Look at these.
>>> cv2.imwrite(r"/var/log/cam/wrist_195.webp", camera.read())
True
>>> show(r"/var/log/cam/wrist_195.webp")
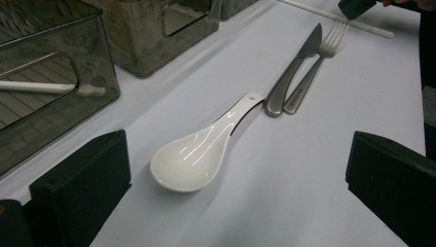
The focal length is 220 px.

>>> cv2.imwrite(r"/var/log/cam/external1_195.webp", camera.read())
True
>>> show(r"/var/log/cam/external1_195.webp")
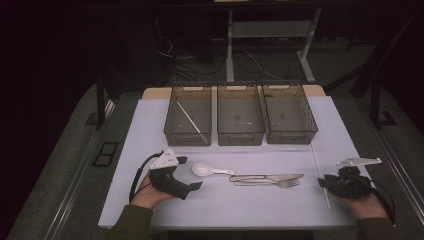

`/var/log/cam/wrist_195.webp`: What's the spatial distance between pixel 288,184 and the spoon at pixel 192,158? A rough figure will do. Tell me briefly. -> About 75 mm.
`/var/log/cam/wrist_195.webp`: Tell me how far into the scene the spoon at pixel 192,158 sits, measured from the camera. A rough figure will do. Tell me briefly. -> Its depth is about 173 mm.
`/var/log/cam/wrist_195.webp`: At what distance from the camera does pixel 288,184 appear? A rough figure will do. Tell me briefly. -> Close to 168 mm.
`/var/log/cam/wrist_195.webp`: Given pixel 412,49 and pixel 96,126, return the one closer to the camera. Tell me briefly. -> Pixel 96,126, by the look of it.
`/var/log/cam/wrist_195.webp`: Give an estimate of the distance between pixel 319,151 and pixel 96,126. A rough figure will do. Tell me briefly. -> roughly 189 mm
